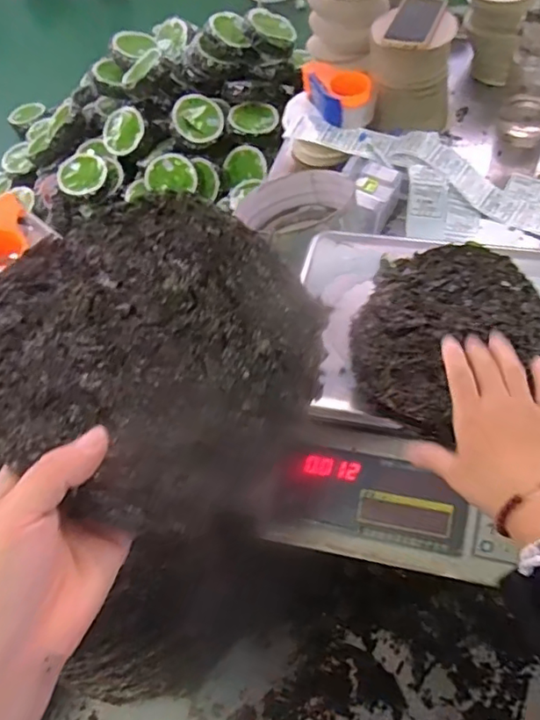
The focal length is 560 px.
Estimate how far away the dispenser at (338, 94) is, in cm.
108.2
